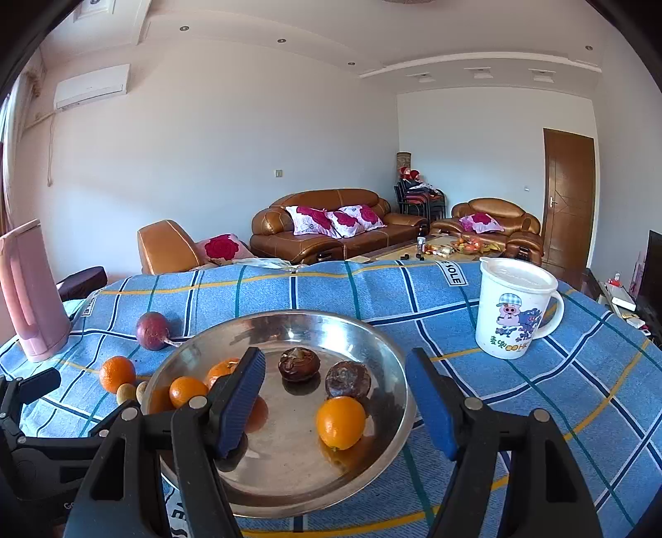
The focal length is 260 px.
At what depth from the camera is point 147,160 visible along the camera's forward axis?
1654 mm

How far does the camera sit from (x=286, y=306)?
0.321 m

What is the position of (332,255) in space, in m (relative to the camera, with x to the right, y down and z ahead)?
(-0.015, -0.256, 2.208)

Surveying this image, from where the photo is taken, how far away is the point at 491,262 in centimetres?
26.5

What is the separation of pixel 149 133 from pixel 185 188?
0.700 metres

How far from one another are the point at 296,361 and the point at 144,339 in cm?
20.6

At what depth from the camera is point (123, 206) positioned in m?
1.617

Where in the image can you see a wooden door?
(569, 195)

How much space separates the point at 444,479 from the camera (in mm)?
124

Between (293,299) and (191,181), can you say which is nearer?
(293,299)

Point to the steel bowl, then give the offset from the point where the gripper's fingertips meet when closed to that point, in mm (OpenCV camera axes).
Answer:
(385, 352), offset (46, 25, 96)

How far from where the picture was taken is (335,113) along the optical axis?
2.950 meters

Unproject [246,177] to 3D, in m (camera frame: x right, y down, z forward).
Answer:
(-0.923, -1.138, 2.421)

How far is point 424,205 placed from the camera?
11.535ft

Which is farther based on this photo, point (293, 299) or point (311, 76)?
point (311, 76)

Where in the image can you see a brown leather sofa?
(327,232)

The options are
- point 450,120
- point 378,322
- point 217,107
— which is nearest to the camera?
point 378,322

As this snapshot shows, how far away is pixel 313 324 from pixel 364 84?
433.8 centimetres

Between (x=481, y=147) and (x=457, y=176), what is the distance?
2.210ft

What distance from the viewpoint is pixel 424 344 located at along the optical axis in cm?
28.4
